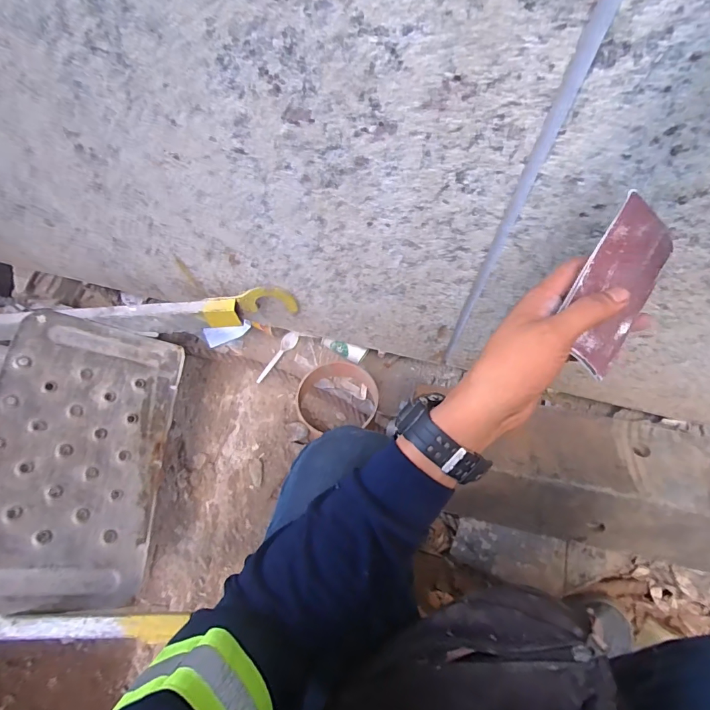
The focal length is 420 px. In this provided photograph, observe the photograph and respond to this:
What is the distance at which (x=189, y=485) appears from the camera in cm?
81.4

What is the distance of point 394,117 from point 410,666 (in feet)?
1.420

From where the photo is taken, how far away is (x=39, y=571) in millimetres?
548

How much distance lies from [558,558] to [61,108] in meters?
0.920

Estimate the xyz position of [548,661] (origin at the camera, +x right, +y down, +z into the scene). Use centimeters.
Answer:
(13.8, 21.9, 30.1)

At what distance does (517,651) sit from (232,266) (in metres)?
0.587

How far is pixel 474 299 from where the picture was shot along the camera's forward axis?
0.566 meters

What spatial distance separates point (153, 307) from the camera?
0.694m

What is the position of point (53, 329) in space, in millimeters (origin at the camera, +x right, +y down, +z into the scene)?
(-469, -39, 655)

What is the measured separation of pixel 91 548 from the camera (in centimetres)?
59.4

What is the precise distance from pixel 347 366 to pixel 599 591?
1.937 feet

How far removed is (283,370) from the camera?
0.916 metres

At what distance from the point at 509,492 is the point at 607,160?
0.508 m

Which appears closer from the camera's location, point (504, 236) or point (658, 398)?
point (504, 236)

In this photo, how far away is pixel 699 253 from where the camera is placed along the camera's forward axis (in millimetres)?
393

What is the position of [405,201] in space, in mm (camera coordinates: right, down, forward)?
(52, -158, 431)

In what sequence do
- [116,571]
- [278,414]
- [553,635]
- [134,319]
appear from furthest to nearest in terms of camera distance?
[278,414] → [134,319] → [116,571] → [553,635]

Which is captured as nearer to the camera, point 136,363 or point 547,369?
point 547,369

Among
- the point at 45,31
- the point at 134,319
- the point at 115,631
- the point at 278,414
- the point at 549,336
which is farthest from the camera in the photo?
the point at 278,414

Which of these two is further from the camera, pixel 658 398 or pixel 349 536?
pixel 658 398

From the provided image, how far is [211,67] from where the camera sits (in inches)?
13.76

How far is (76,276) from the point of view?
2.927 feet

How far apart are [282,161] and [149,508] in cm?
55.6
